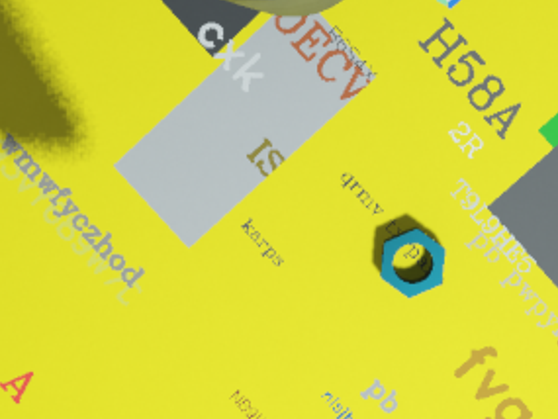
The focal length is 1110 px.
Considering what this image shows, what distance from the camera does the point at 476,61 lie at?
0.293 meters

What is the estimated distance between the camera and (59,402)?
0.306 metres

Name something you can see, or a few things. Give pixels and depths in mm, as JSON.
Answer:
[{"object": "nut", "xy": [412, 284], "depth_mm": 289}]

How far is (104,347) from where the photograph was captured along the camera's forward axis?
0.305 m

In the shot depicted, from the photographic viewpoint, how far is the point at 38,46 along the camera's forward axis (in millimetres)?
301

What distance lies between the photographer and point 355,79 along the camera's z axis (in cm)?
29.6
